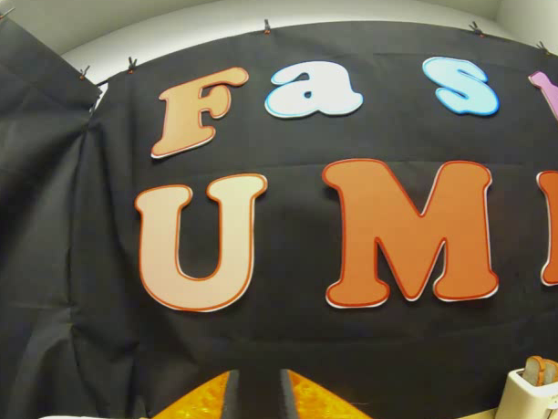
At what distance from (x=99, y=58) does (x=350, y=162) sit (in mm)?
1298

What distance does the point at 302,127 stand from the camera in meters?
0.637

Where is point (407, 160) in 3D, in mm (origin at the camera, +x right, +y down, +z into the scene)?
(262, -121, 552)

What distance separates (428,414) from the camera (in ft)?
1.431

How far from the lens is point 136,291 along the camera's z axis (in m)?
0.670

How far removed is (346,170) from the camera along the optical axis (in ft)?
1.861

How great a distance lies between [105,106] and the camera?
94.1 centimetres

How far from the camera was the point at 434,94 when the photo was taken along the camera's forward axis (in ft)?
1.902

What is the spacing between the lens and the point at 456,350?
1.458 feet

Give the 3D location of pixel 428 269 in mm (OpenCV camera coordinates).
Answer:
(281, 117, 483)

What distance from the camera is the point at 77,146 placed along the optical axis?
85.9cm

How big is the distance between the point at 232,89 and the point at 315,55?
0.259 m

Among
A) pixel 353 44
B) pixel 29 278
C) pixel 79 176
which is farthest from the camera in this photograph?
pixel 79 176

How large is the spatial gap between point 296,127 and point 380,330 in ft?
1.703

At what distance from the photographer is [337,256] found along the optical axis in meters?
0.539

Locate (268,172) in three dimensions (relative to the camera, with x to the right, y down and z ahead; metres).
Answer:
(-0.021, -0.091, 0.614)

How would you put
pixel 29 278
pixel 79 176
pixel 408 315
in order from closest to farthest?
pixel 408 315 < pixel 29 278 < pixel 79 176

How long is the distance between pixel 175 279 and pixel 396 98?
69.6 cm

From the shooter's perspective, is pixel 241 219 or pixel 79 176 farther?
pixel 79 176

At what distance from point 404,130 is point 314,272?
1.279ft

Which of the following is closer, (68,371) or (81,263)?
(68,371)

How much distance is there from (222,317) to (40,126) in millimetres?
911

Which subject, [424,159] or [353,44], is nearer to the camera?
[424,159]
